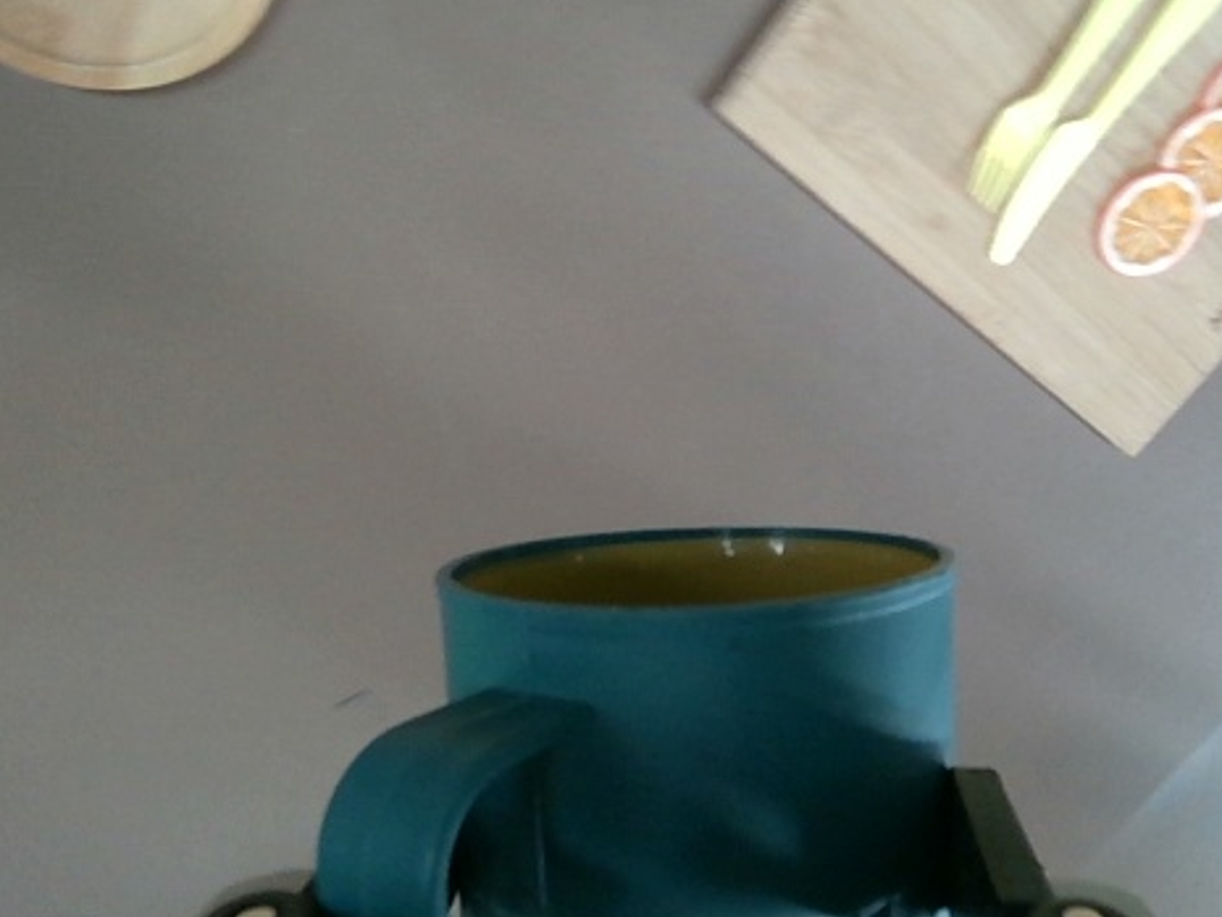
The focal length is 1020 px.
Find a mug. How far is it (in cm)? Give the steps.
Location: (668, 797)
Endpoints: (332, 801), (939, 801)
Span in the image = 939 - 332 = 607 px
True span ~ 7.6 cm
Distance = focal length * true span / span in the image = 1020 * 7.6 / 607 = 12.8 cm
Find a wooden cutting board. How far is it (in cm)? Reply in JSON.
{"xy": [873, 82], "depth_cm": 45.9}
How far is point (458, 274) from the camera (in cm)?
46.0
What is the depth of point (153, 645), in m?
0.50
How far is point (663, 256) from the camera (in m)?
0.48
